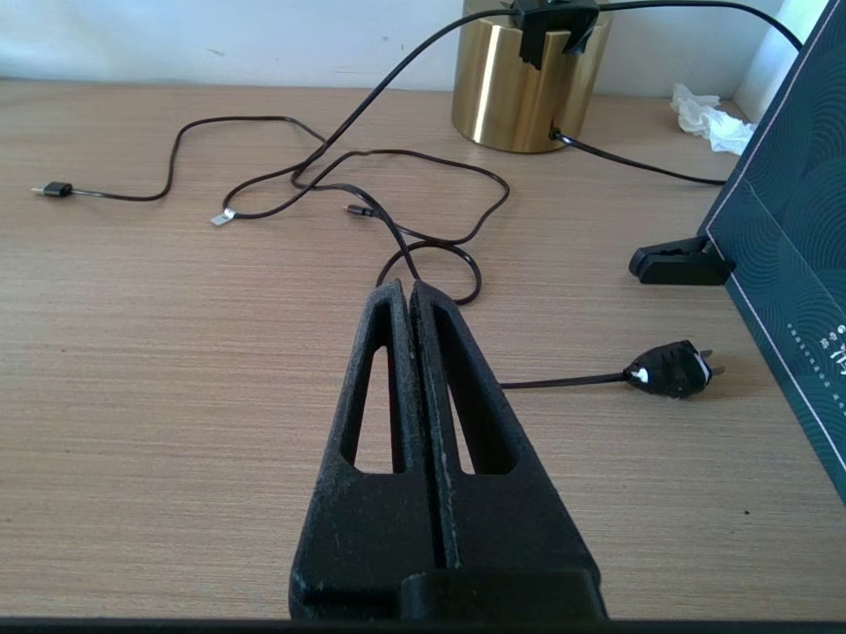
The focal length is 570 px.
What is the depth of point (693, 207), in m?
0.475
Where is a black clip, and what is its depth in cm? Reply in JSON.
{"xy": [685, 262], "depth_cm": 40.4}
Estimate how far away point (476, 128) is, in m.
0.519
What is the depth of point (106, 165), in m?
0.490
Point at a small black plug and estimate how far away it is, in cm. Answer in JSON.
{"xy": [669, 371], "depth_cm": 34.1}
